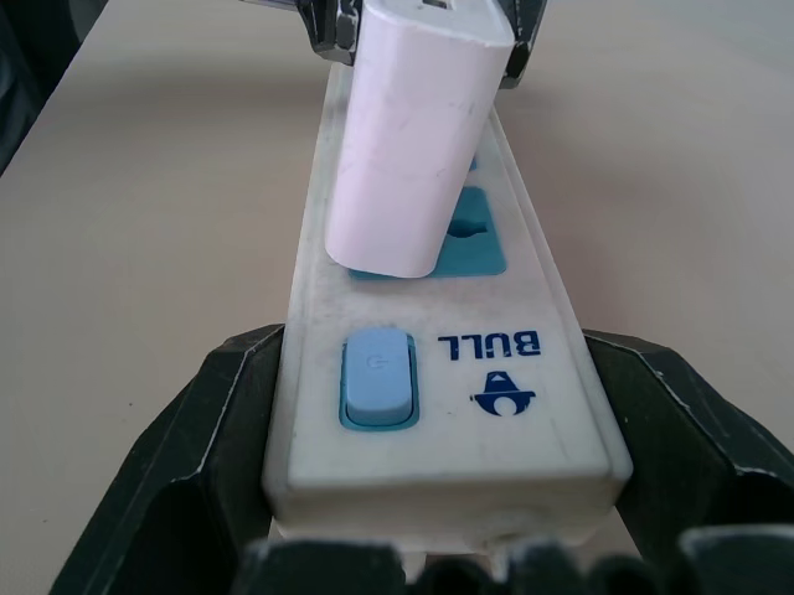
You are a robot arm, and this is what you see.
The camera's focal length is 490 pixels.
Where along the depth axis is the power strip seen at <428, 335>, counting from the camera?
The camera is 88mm from the power strip seen at <428, 335>.
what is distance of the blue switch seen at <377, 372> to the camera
It's 80mm away.
